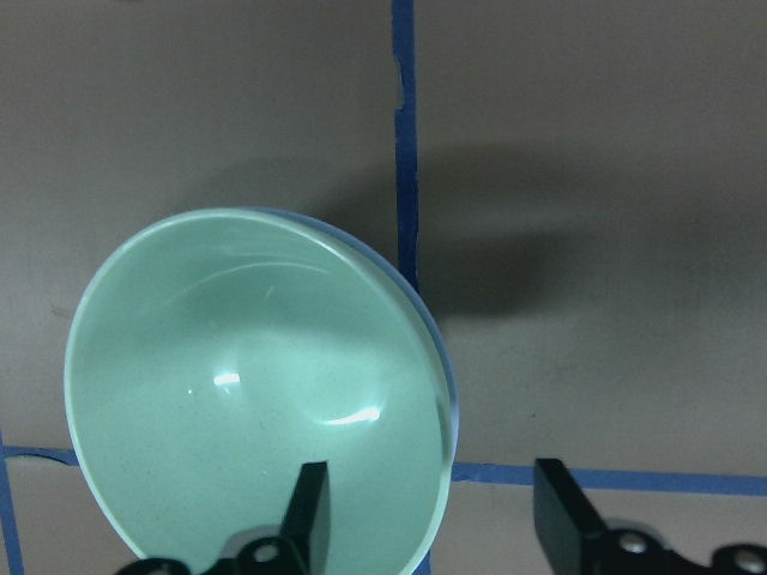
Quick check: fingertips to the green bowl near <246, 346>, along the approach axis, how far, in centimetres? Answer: Still 11.0 centimetres.
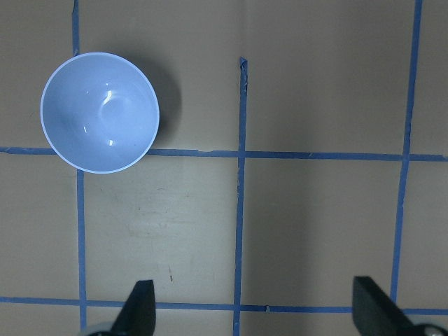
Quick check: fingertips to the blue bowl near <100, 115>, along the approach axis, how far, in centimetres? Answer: Still 32.1 centimetres.
